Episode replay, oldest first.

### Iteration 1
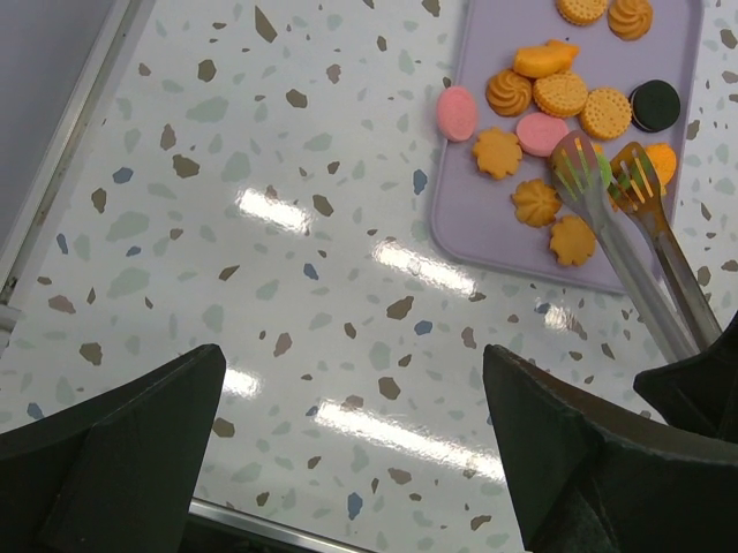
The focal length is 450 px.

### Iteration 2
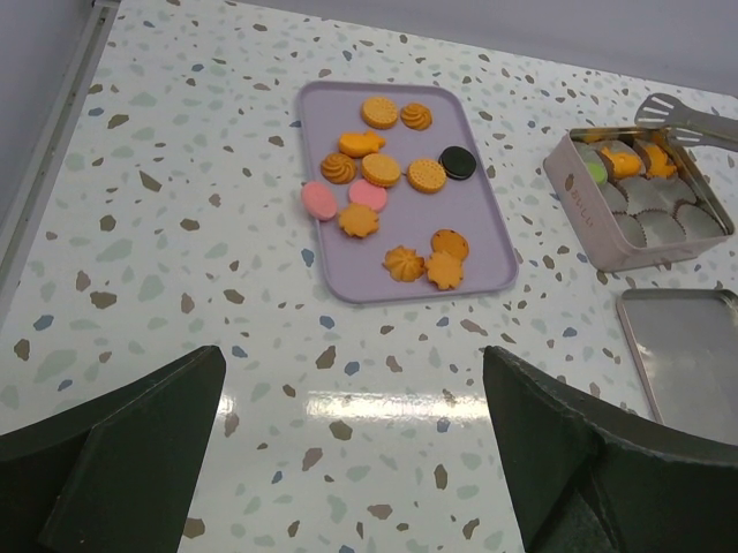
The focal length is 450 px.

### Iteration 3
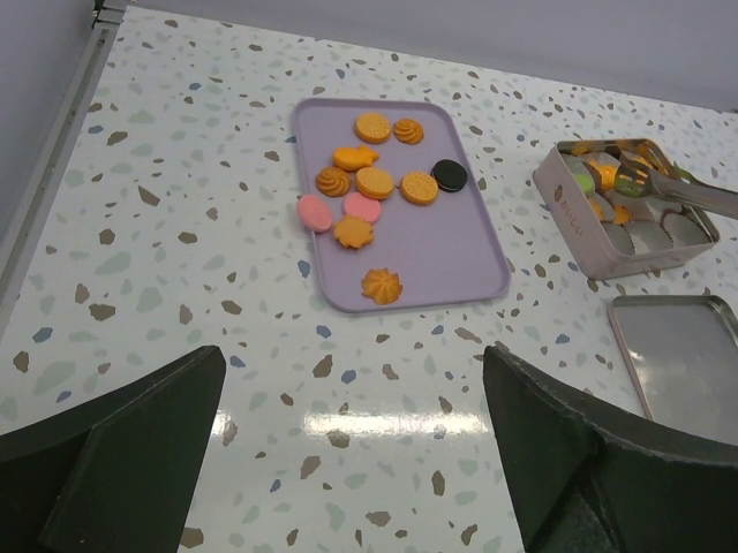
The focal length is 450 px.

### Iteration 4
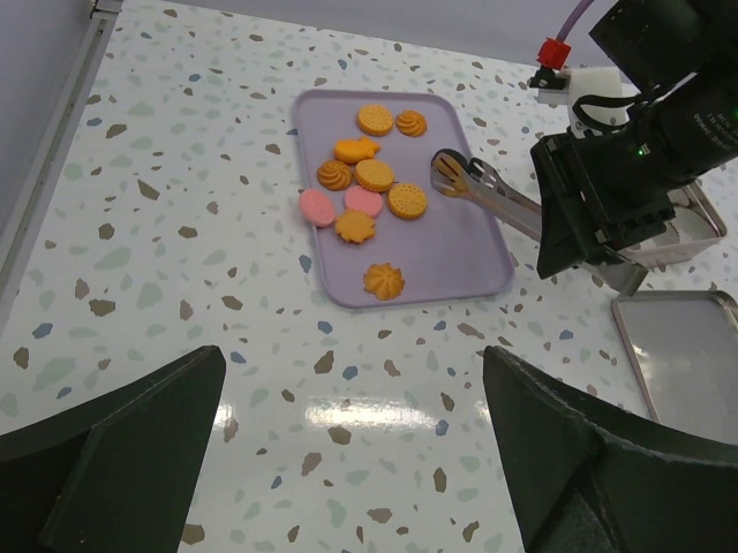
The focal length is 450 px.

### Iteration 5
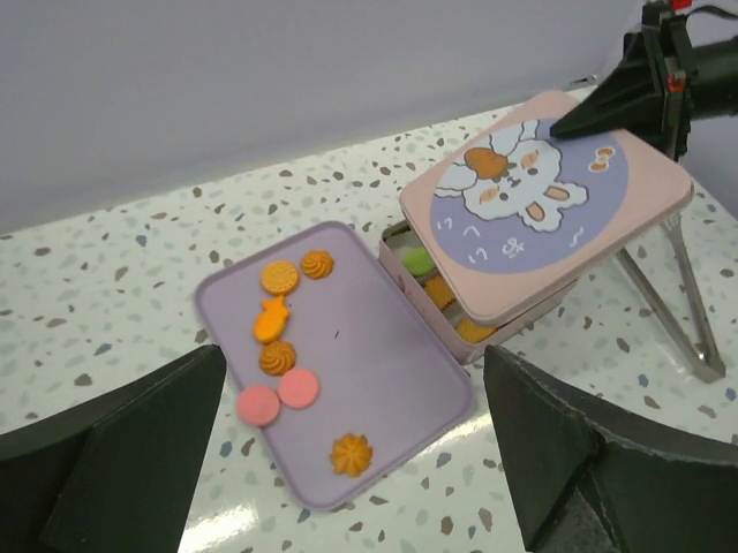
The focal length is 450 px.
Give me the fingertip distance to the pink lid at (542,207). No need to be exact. 26 cm.
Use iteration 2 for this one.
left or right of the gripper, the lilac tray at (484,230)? Right.
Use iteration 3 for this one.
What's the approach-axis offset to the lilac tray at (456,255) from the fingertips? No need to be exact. 29 cm.
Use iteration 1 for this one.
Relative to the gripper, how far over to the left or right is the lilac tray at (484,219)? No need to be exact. Right by 10 cm.
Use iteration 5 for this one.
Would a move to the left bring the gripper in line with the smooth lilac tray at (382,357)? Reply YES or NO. NO.
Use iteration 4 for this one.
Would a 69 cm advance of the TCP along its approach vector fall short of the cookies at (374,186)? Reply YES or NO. NO.
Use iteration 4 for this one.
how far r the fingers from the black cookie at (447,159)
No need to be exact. 36 cm.
